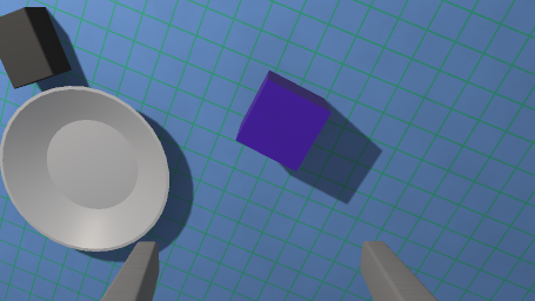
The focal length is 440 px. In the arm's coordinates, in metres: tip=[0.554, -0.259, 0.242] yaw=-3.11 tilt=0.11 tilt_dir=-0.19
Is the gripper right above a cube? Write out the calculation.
Cube: at (283, 121)
Spot straight below the gripper: (269, 120)
Error right in the picture ≈ 0.011 m
Error up in the picture ≈ 0.000 m
Picture right, in the arm's axes = (cos(yaw), sin(yaw)) = (cos(-3.11), sin(-3.11)) = (-1.000, -0.032)
Picture up, in the arm's axes = (-sin(yaw), cos(yaw)) = (0.032, -1.000)
Move = error right × picture right + error up × picture up = 0.011 × (-1.000, -0.032) + 0.000 × (0.032, -1.000) = (-0.011, 0.000) m
New position = tip + move = (0.554, -0.259) + (-0.011, 0.000) = (0.543, -0.259) m
Distance to move = √((-0.011)² + 0.000²) = 0.011 m
Lined up (within 0.02 m)? 0.011 < 0.02, so yes
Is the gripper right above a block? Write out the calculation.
Block: at (27, 46)
Spot straight below the gripper: (269, 120)
Error right in the picture ≈ -0.203 m
Error up in the picture ≈ 0.055 m
Picture right, in the arm's axes = (cos(yaw), sin(yaw)) = (cos(-3.11), sin(-3.11)) = (-1.000, -0.032)
Picture up, in the arm's axes = (-sin(yaw), cos(yaw)) = (0.032, -1.000)
Move = error right × picture right + error up × picture up = -0.203 × (-1.000, -0.032) + 0.055 × (0.032, -1.000) = (0.205, -0.049) m
New position = tip + move = (0.554, -0.259) + (0.205, -0.049) = (0.759, -0.308) m
Distance to move = √(0.205² + (-0.049)²) = 0.211 m
Lined up (within 0.02 m)? 0.211 ≥ 0.02, so no
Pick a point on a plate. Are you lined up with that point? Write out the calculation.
Plate: at (84, 168)
Spot straight below the gripper: (269, 120)
Error right in the picture ≈ -0.181 m
Error up in the picture ≈ -0.064 m
Picture right, in the arm's axes = (cos(yaw), sin(yaw)) = (cos(-3.11), sin(-3.11)) = (-1.000, -0.032)
Picture up, in the arm's axes = (-sin(yaw), cos(yaw)) = (0.032, -1.000)
Move = error right × picture right + error up × picture up = -0.181 × (-1.000, -0.032) + (-0.064) × (0.032, -1.000) = (0.179, 0.070) m
New position = tip + move = (0.554, -0.259) + (0.179, 0.070) = (0.733, -0.189) m
Distance to move = √(0.179² + 0.070²) = 0.192 m
Lined up (within 0.02 m)? 0.192 ≥ 0.02, so no
